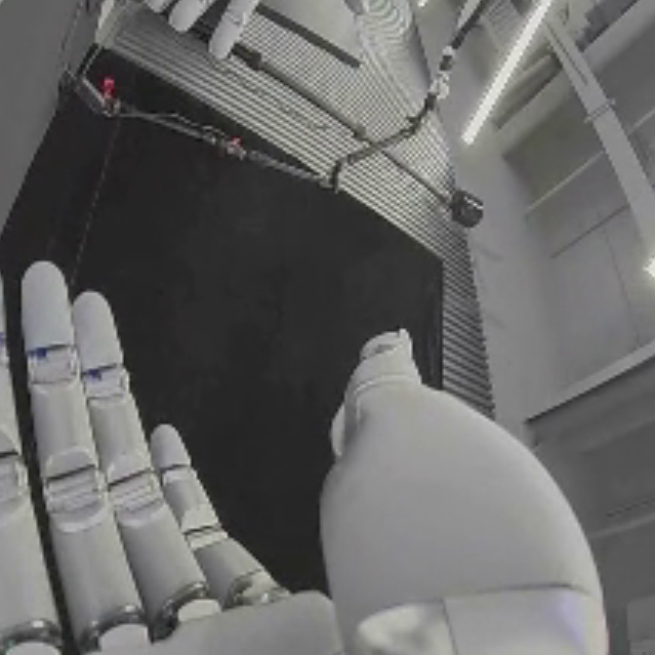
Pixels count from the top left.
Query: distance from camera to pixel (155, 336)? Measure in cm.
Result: 88
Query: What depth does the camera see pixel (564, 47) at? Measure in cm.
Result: 250
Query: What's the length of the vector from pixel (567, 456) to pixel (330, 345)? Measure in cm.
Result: 171
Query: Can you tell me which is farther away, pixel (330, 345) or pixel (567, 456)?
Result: pixel (567, 456)
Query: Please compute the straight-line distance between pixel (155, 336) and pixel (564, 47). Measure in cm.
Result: 312
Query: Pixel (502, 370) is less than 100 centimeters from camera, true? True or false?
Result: false
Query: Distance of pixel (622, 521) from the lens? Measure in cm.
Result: 199
